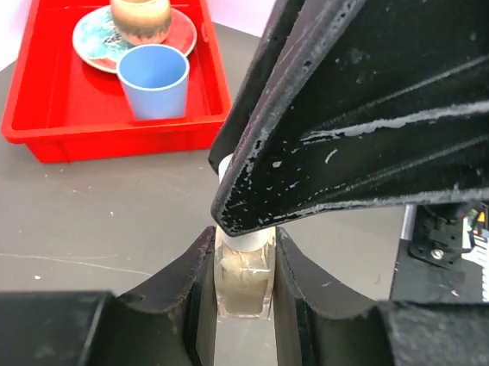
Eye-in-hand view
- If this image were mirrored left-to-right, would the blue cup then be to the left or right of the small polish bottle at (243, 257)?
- Right.
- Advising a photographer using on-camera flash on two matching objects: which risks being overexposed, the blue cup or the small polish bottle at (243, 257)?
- The small polish bottle.
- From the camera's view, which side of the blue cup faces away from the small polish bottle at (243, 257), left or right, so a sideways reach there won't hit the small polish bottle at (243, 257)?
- Left.
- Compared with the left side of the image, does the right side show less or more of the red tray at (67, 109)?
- Less.
